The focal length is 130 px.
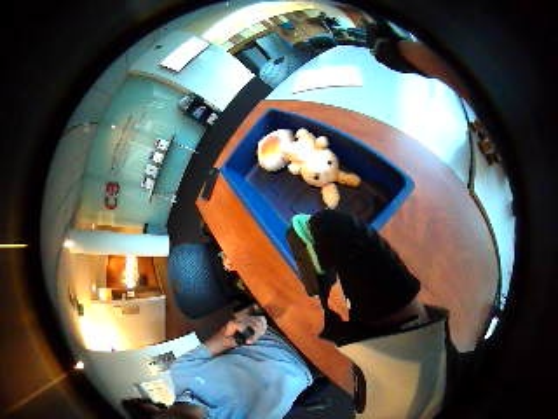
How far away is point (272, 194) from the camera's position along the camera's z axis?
37.2 centimetres

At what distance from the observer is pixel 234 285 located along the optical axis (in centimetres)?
65.7

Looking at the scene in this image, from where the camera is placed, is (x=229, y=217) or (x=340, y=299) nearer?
(x=340, y=299)

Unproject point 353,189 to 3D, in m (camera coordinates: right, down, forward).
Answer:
(0.167, -0.111, 0.261)

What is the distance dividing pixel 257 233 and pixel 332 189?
0.241 m

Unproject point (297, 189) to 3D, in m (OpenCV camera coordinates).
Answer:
(0.050, -0.131, 0.337)

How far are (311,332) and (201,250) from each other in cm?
64.6

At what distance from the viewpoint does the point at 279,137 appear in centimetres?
29.0

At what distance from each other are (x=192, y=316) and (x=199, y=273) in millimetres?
239

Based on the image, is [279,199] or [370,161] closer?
[370,161]

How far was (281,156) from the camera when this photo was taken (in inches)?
12.10

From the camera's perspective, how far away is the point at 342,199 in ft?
0.896

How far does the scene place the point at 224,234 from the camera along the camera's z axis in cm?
47.6

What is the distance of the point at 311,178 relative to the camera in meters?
0.275

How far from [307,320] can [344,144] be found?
1.361 feet

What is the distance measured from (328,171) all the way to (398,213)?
17.4cm

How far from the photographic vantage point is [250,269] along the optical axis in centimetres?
40.5

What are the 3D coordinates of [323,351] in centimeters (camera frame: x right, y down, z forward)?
(12.0, 30.2, 27.4)

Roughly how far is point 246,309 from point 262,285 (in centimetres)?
25.2

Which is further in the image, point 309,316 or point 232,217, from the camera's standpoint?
point 232,217

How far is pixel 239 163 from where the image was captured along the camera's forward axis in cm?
36.8

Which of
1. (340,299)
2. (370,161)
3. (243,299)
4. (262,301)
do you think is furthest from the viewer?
(243,299)

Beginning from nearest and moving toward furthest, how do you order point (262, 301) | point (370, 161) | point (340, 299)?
point (370, 161) < point (340, 299) < point (262, 301)
